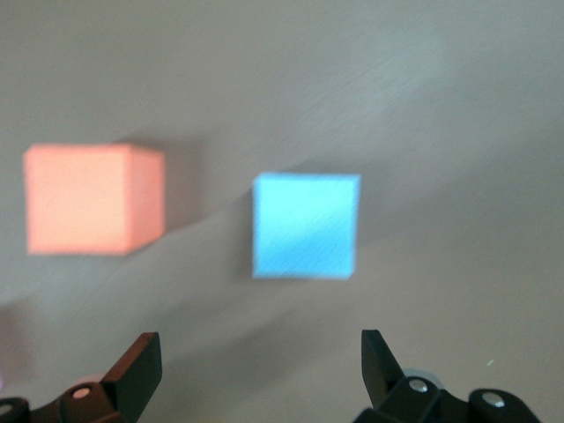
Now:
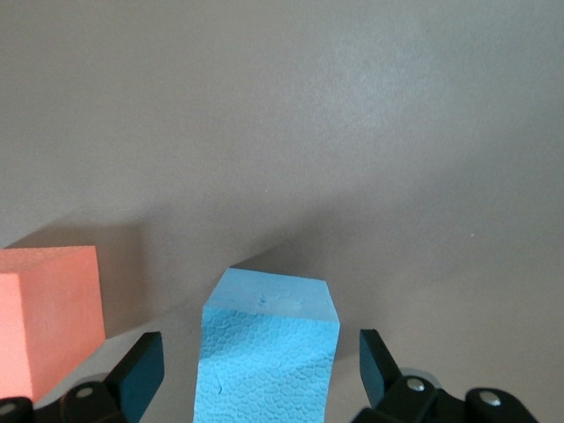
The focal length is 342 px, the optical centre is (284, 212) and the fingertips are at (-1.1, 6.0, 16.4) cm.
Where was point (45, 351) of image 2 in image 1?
[136, 213]
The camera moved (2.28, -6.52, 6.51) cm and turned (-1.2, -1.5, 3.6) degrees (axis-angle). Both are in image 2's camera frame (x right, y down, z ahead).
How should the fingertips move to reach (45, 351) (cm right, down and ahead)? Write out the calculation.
In image 1: (136, 213)
Lens distortion: small
Corrected for the turn = (136, 213) rotated by (1.2, 1.5, -3.6) degrees = (147, 215)
Parallax in y = 215 − 351 = -136 px
Pixels from centre = 215 − 212 = 3 px
Depth = (focal length × move down − pixels from centre × move ahead) ÷ parallax = (342 × (-6.52) − 3 × 6.51) ÷ (-136) = (-2229.84 − 19.53) ÷ (-136) = -2249.37 ÷ (-136) = 16.5 cm
Right of the camera ≈ -11.7 cm
Down from the camera ≈ 6.8 cm
Offset = (right, down, depth) − fingertips = (-11.7, 6.8, 16.5) − (-1.1, 6.0, 16.4) = (-10.6, 0.8, 0.1) cm
Would the fingertips close on that exact spot? no
